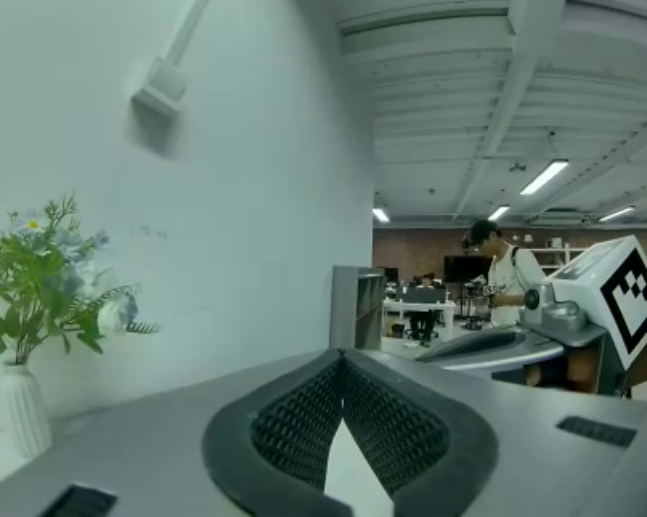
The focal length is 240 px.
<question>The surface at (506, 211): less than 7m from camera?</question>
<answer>yep</answer>
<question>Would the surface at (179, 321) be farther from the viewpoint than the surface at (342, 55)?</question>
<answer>nope</answer>
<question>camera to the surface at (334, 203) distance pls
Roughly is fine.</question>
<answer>around 1.4m</answer>
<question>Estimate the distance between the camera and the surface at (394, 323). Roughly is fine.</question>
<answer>around 4.7m</answer>
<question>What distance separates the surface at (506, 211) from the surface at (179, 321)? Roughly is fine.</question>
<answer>around 5.6m</answer>
